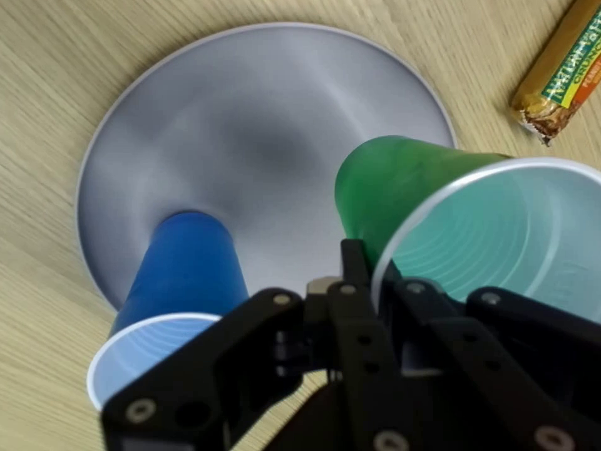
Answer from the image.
1. From this vantage point, how far off is pixel (x=207, y=366), in metres?
0.094
2. From where this photo was taken, how far away is pixel (x=380, y=346), in metres?
0.095
3. Depth estimate for pixel (x=506, y=34), please. Report lengths in metres.
0.302
4. camera to pixel (x=553, y=328) distance pls
Report lengths in metres.
0.112
5. what depth is pixel (x=337, y=246) at
Report lengths in metres.
0.353
